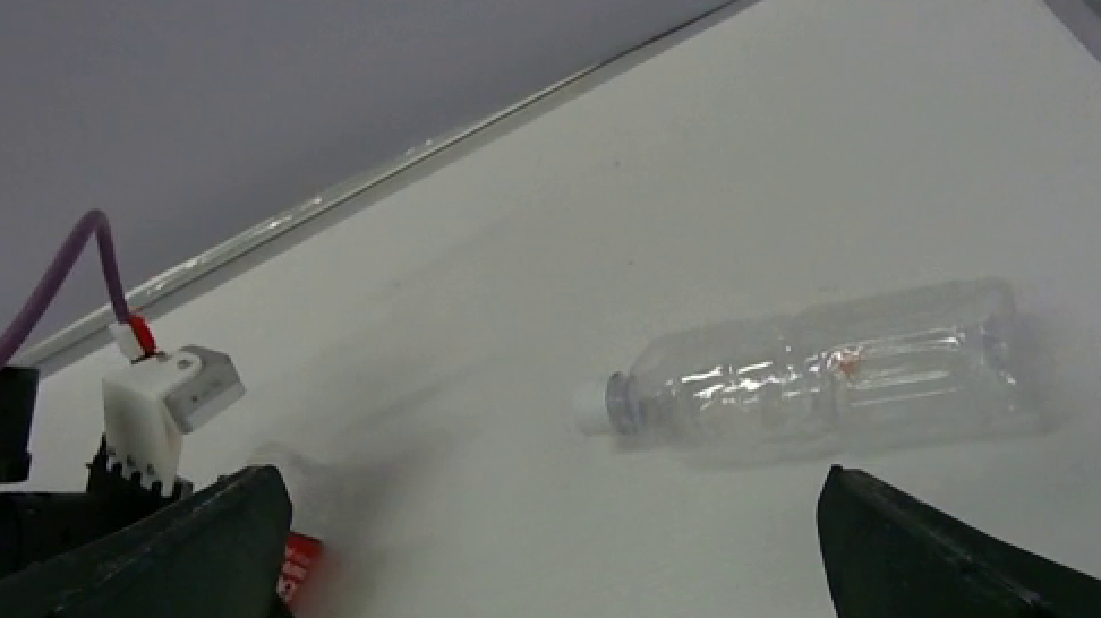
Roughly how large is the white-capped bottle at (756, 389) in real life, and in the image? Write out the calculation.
Physical size ≈ 21.9 cm
Opposite edges: (576, 415), (1018, 352)
Apparent size = √((1018 − 576)² + (415 − 352)²) = 446 px
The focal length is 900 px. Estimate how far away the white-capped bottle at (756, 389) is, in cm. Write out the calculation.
Distance from the camera = focal length × physical size ÷ apparent size = 900 × 21.9 ÷ 446 = 44.2 cm
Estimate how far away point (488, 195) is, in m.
0.634
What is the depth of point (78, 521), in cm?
40.8
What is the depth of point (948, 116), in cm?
49.5
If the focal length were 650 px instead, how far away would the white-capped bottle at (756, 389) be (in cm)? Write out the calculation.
Distance from the camera = focal length × physical size ÷ apparent size = 650 × 21.9 ÷ 446 = 31.9 cm
